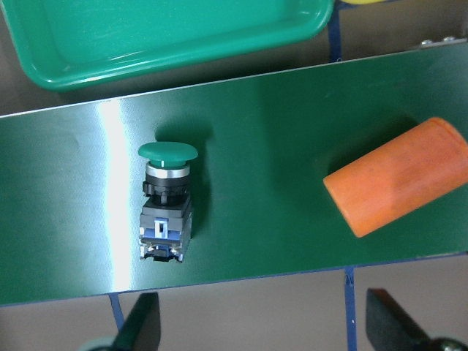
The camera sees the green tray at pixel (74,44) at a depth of 287 millimeters.
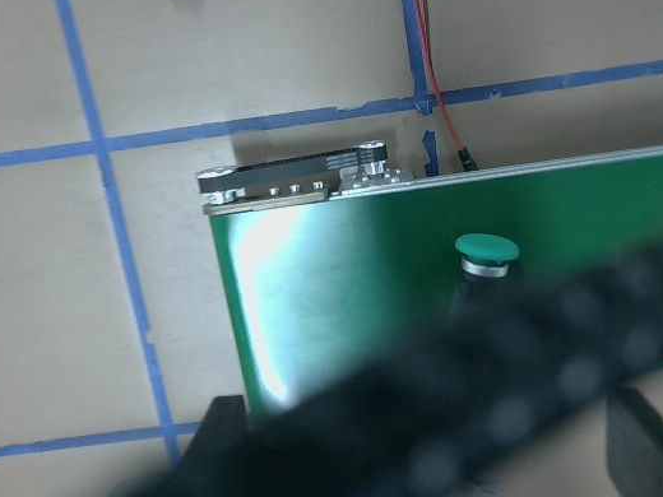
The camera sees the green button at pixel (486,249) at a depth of 374 millimeters.
